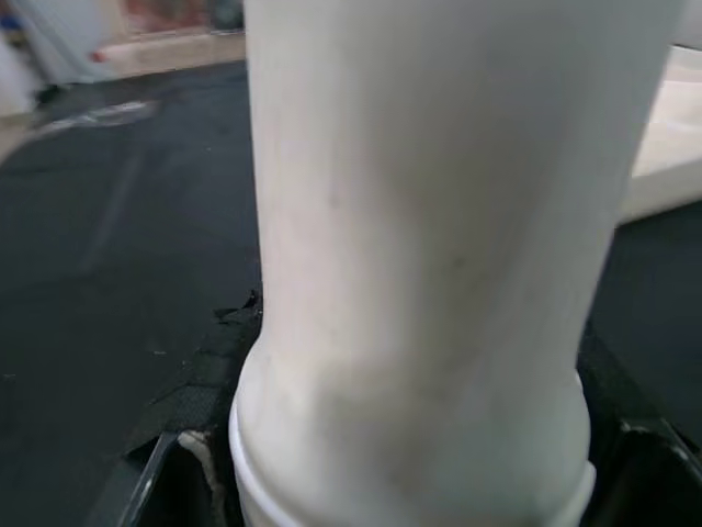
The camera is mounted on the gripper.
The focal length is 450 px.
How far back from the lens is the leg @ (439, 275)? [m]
0.050

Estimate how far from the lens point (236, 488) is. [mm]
62

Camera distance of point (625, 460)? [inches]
2.4

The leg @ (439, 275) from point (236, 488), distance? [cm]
4.1

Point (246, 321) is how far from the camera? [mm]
79

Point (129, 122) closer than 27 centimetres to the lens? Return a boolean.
False

